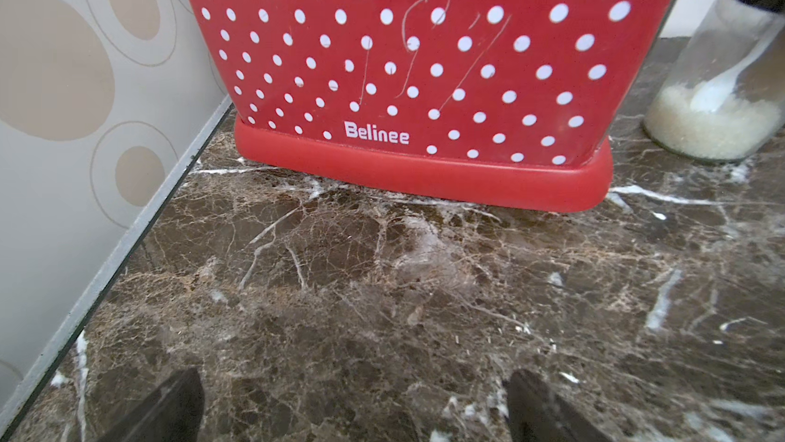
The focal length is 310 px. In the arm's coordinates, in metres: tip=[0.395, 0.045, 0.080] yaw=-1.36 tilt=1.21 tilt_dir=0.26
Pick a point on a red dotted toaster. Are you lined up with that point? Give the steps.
Red dotted toaster: pixel (416, 49)
Going straight down, the gripper lands at: (373, 432)
Offset right in the image ≈ 0.037 m
Offset up in the image ≈ 0.132 m
Image right, in the arm's axes = (cos(yaw), sin(yaw)) = (cos(-1.36), sin(-1.36)) = (0.209, -0.978)
Image up, in the arm's axes = (-sin(yaw), cos(yaw)) = (0.978, 0.209)
Move = offset right × image right + offset up × image up = 0.037 × (0.209, -0.978) + 0.132 × (0.978, 0.209) = (0.137, -0.009) m
Target = tip + move = (0.395, 0.045) + (0.137, -0.009) = (0.532, 0.036) m
Distance to move = √(0.137² + (-0.009)²) = 0.137 m
Lined up (within 0.02 m)? 0.137 ≥ 0.02, so no
